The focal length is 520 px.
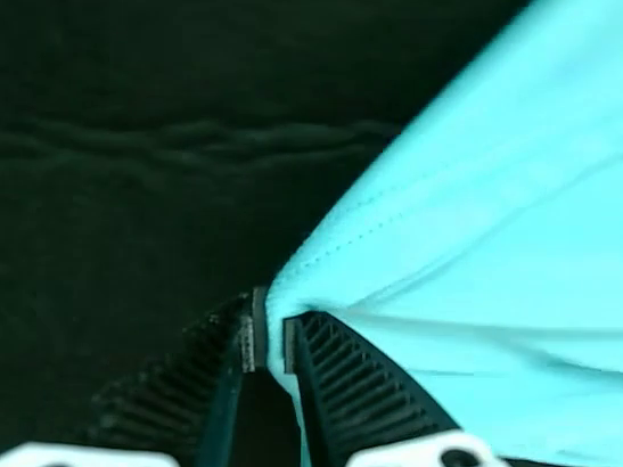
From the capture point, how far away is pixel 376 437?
3.32 inches

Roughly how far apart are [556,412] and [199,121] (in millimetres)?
157

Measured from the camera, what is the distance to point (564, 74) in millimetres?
124

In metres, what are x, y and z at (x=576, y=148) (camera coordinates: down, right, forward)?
(-0.022, 0.070, 0.135)

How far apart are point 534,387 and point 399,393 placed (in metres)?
0.11

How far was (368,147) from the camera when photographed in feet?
0.46

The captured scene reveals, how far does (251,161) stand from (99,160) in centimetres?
4.2

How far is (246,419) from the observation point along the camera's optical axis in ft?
0.58

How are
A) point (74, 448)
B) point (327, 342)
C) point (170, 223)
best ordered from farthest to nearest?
point (170, 223) → point (327, 342) → point (74, 448)

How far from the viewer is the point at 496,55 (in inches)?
4.80

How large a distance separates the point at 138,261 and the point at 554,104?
0.12m

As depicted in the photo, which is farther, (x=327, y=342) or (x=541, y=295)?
(x=541, y=295)

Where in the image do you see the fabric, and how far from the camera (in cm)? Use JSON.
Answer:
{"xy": [511, 260], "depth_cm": 15.2}

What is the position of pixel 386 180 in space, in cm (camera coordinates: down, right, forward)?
(-1.3, 1.9, 13.1)

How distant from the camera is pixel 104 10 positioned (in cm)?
12.6

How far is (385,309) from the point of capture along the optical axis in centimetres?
15.5

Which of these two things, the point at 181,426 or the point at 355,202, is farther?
the point at 355,202

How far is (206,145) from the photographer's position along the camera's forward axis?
140mm
